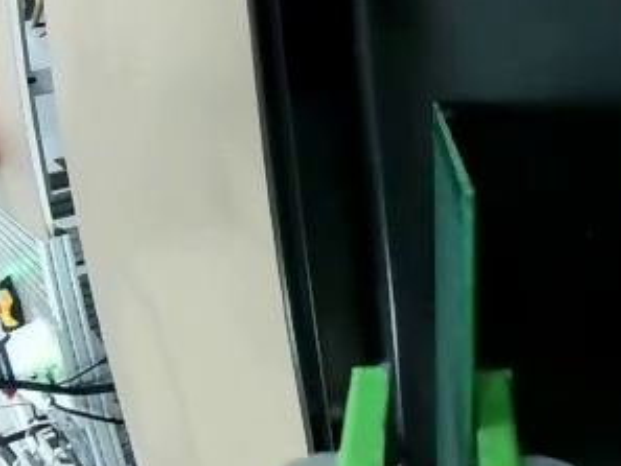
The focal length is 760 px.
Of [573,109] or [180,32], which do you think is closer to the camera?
[573,109]

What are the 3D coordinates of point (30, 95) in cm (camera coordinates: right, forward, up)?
(-52.3, 130.6, 24.8)

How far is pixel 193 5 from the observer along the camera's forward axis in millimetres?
303

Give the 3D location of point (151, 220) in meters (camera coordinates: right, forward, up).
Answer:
(-0.087, 0.402, 0.006)

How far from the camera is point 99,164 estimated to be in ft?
1.530

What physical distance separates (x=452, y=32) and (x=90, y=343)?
1.442 meters

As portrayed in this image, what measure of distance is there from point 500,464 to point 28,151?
4.516 feet

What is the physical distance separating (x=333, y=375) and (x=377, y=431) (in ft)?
0.327

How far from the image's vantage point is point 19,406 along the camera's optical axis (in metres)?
2.167

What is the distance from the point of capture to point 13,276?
6.180ft

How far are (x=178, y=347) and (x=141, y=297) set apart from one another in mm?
55

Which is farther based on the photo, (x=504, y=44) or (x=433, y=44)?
(x=433, y=44)

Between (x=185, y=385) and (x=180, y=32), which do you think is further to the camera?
(x=185, y=385)

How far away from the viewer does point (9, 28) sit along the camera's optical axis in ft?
4.281

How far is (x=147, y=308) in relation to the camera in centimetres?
44.8

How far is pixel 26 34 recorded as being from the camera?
1284 millimetres

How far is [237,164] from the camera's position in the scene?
300 millimetres
